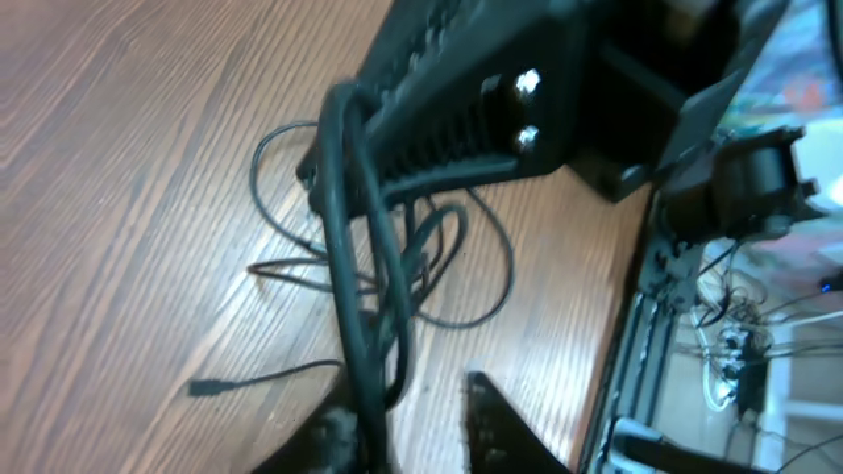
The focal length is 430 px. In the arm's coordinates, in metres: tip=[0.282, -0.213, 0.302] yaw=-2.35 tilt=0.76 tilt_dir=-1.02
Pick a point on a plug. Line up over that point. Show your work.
Plug: pixel (204, 387)
Going straight down, the gripper lands at: (346, 364)
Offset right in the image ~ -0.117 m
Offset up in the image ~ -0.020 m
Image right, in the arm's axes = (cos(yaw), sin(yaw)) = (cos(-2.35), sin(-2.35)) = (-0.703, -0.711)
Image up, in the arm's axes = (-sin(yaw), cos(yaw)) = (0.711, -0.703)
Move = offset right * image right + offset up * image up = -0.117 * (-0.703, -0.711) + (-0.020) * (0.711, -0.703) = (0.068, 0.097) m
Target = tip + move = (0.282, -0.213) + (0.068, 0.097) = (0.350, -0.116) m
Length of the move = sqrt(0.068**2 + 0.097**2) = 0.118 m
Lined up before moving (within 0.02 m)? 0.118 >= 0.02, so no
